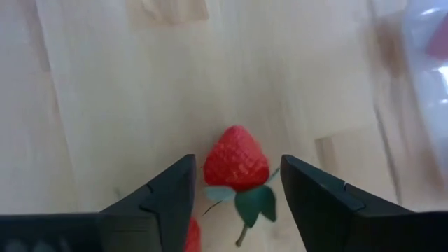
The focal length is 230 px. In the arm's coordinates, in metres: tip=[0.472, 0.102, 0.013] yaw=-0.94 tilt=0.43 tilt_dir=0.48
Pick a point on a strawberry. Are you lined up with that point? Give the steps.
Strawberry: at (236, 164)
Going straight down, the gripper lands at: (245, 165)
Gap right in the picture ≈ -0.006 m
Gap up in the picture ≈ 0.001 m
Picture right, in the arm's axes = (cos(yaw), sin(yaw)) = (cos(-0.94), sin(-0.94)) = (0.590, -0.808)
Picture up, in the arm's axes = (-sin(yaw), cos(yaw)) = (0.808, 0.590)
Move = gap right × picture right + gap up × picture up = -0.006 × (0.590, -0.808) + 0.001 × (0.808, 0.590) = (-0.003, 0.005) m
New position = tip + move = (0.472, 0.102) + (-0.003, 0.005) = (0.469, 0.107) m
Distance to move = √((-0.003)² + 0.005²) = 0.006 m
Lined up (within 0.02 m)? 0.006 < 0.02, so yes
